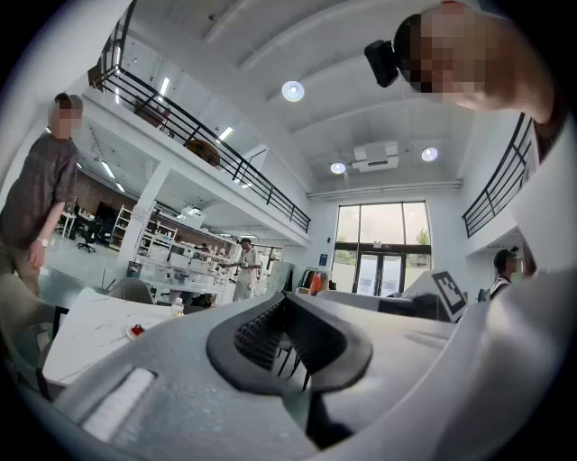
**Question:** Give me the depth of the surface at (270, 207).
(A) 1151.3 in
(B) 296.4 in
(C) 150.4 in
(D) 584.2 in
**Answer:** C

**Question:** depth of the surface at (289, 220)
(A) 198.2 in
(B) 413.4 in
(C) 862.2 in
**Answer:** A

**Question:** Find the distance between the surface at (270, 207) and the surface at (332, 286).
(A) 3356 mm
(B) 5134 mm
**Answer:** A

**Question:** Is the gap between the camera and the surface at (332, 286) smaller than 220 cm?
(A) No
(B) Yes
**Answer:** A

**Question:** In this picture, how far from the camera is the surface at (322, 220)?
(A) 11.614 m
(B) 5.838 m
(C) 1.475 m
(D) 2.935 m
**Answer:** B

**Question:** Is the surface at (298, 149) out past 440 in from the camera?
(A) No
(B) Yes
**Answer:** A

